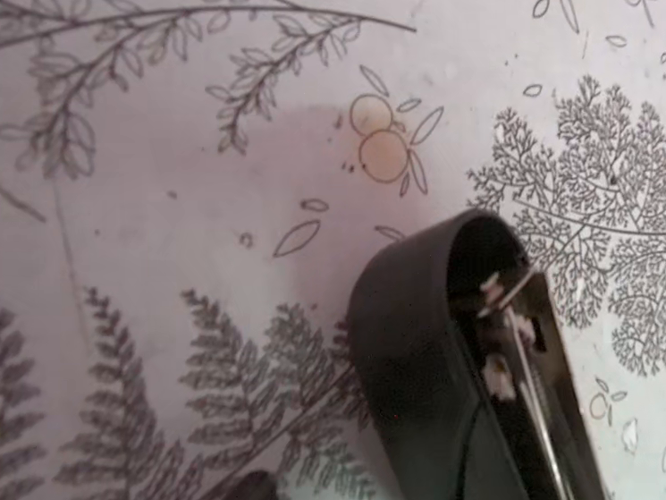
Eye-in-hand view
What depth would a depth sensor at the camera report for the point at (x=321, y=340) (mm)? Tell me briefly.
Depth: 114mm.

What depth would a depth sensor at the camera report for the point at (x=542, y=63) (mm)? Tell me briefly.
Depth: 130mm.

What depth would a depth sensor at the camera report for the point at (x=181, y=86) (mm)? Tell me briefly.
Depth: 104mm.

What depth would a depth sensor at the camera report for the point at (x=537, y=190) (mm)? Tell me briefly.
Depth: 131mm.

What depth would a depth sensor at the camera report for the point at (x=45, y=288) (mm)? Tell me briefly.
Depth: 100mm.

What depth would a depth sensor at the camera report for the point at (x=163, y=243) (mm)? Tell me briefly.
Depth: 105mm.

